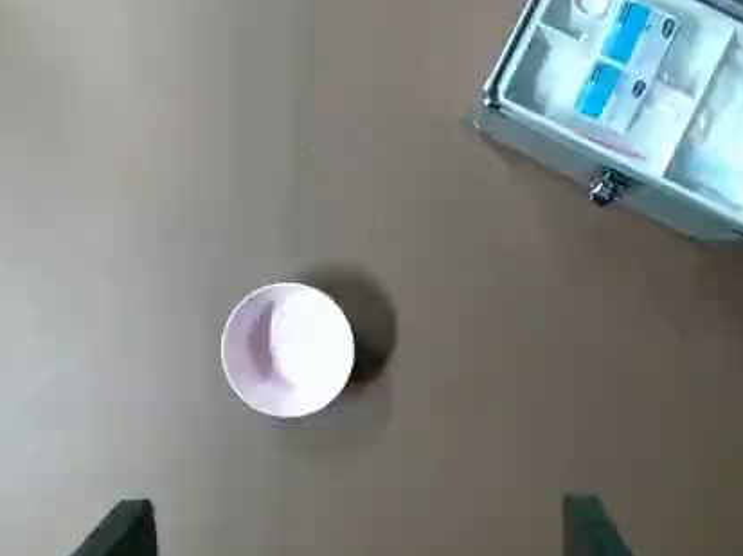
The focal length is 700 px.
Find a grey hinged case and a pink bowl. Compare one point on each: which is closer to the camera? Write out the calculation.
Grey hinged case: pixel (691, 33), depth ~ 55.8 cm
Pink bowl: pixel (286, 337), depth ~ 66.4 cm
Compare the depths: 55.8 < 66.4
Closer to the camera: grey hinged case
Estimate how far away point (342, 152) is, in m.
0.66
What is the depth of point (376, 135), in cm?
66.3
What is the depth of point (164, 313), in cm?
66.8
